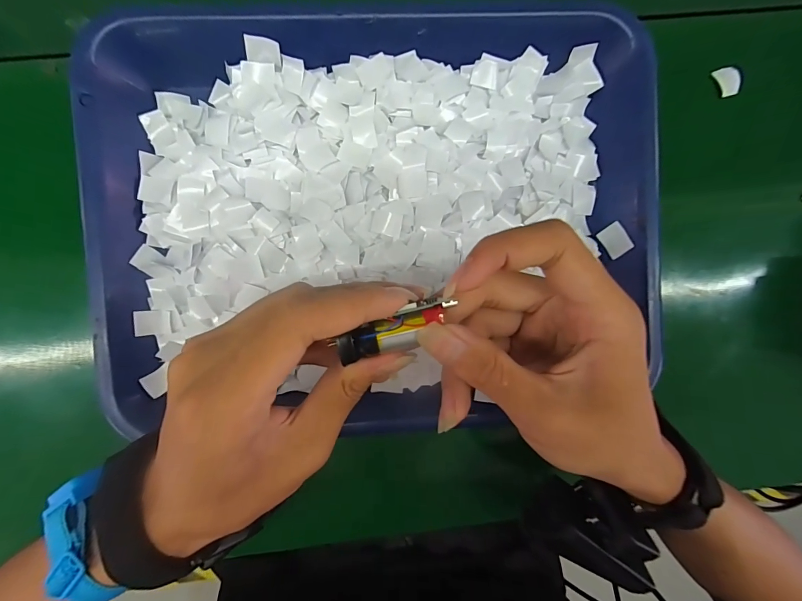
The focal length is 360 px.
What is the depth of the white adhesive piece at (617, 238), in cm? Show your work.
Endpoints: (605, 227), (624, 254)
Physical span: about 2.1 cm
Apparent span = sqrt((624 - 605)^2 + (254 - 227)^2) = 33 px
Distance = focal length * physical span / apparent span = 360 * 2.1 / 33 = 22.9 cm
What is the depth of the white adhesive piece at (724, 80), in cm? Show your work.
Endpoints: (722, 67), (735, 95)
Physical span: about 2.2 cm
Apparent span = sqrt((735 - 722)^2 + (95 - 67)^2) = 31 px
Distance = focal length * physical span / apparent span = 360 * 2.2 / 31 = 25.5 cm
